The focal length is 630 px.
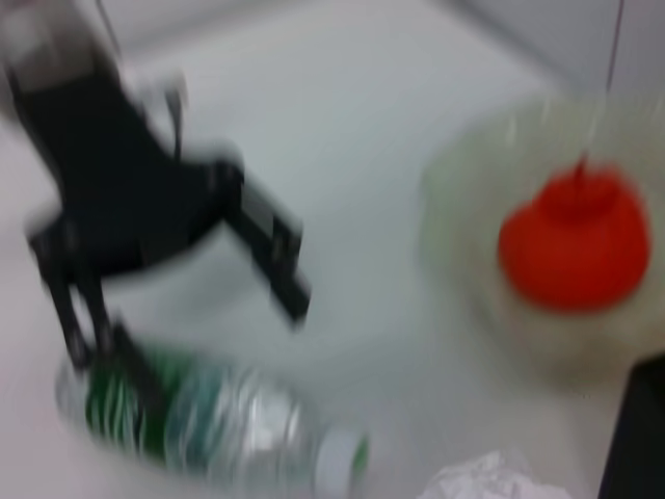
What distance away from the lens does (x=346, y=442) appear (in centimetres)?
31.6

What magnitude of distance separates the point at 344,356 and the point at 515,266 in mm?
121

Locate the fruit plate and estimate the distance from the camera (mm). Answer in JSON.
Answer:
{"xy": [456, 208], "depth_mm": 425}

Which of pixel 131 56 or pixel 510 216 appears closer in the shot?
pixel 510 216

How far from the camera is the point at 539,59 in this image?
59.3 cm

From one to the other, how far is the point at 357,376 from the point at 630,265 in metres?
0.171

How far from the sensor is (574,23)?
0.525 metres

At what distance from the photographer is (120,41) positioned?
0.740 m

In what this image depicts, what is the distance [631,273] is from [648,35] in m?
0.195

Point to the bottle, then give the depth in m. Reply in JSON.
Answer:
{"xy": [208, 426], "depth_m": 0.324}

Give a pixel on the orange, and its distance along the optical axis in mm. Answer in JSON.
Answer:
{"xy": [572, 239], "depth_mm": 361}

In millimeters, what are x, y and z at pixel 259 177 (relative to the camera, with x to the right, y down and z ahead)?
(-70, -64, 546)

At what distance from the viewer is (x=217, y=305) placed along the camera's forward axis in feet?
1.483

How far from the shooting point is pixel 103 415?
34.2 centimetres

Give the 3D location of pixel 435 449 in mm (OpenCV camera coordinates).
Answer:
(53, 110, 351)

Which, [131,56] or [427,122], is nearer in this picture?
[427,122]

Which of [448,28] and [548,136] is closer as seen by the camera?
[548,136]

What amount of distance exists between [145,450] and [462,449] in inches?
6.71

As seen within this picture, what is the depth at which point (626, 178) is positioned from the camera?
0.450m

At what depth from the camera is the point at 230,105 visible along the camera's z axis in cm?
63.1
